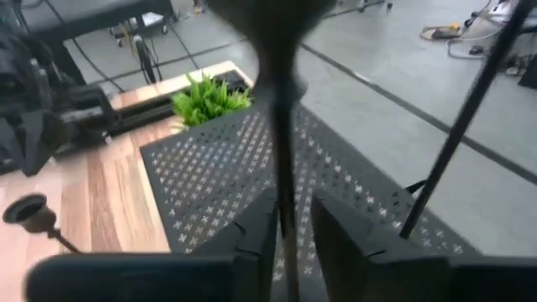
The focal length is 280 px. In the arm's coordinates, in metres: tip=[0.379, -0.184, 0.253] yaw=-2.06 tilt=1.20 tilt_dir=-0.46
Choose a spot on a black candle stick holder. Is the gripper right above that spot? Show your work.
Black candle stick holder: at (28, 213)
Spot straight below the gripper: (295, 199)
Offset right in the picture ≈ -0.231 m
Offset up in the picture ≈ 0.074 m, after correcting for the viewing angle (in raw pixels, the point is below the landing spot)
Picture right, in the arm's axes = (cos(yaw), sin(yaw)) = (cos(-2.06), sin(-2.06)) = (-0.470, -0.883)
Picture up, in the arm's axes = (-sin(yaw), cos(yaw)) = (0.883, -0.470)
Move = offset right * picture right + offset up * picture up = -0.231 * (-0.470, -0.883) + 0.074 * (0.883, -0.470) = (0.174, 0.169) m
Target = tip + move = (0.379, -0.184) + (0.174, 0.169) = (0.553, -0.015) m
Length of the move = sqrt(0.174^2 + 0.169^2) = 0.243 m
Lined up (within 0.02 m)? 0.243 >= 0.02, so no
